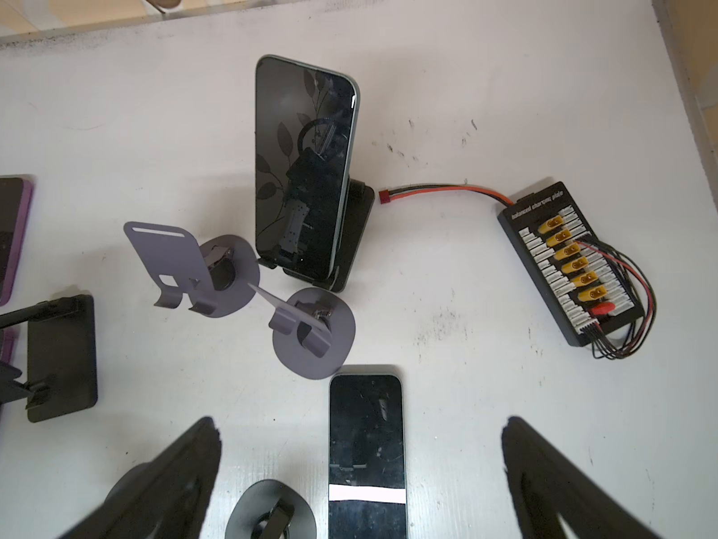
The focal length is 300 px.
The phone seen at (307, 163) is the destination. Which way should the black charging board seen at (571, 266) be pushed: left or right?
left

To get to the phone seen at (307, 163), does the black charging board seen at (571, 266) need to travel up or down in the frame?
up

